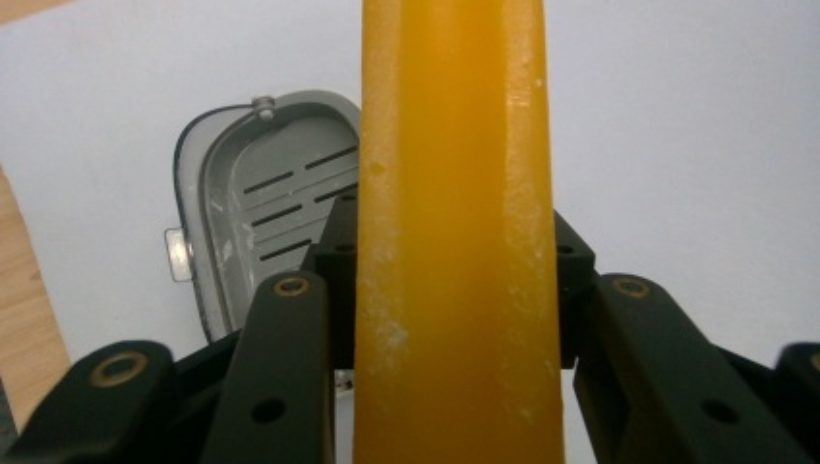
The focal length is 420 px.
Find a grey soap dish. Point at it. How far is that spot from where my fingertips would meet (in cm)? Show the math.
Where the fingertips would meet: pixel (428, 214), depth ≈ 10.8 cm
Grey soap dish: pixel (265, 159), depth ≈ 19.2 cm
Forward = object depth − fingertip depth = 19.2 − 10.8 = 8.4 cm
Right of the fingertips ≈ -7.1 cm
Down from the fingertips ≈ -2.9 cm
Total distance = √(forward² + right² + down²) = √(8.4² + (-7.1)² + (-2.9)²) = 11.4 cm
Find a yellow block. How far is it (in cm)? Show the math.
Position in the image: (459, 364)
Edge pixels: (360, 232), (552, 232)
Size in pixels = 552 − 360 = 192 px
Physical size ≈ 3.4 cm
Distance = focal length × physical size / size in pixels = 420 × 3.4 / 192 = 7.4 cm
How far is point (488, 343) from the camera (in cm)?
7.1
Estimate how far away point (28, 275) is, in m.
0.21
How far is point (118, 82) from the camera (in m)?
0.23
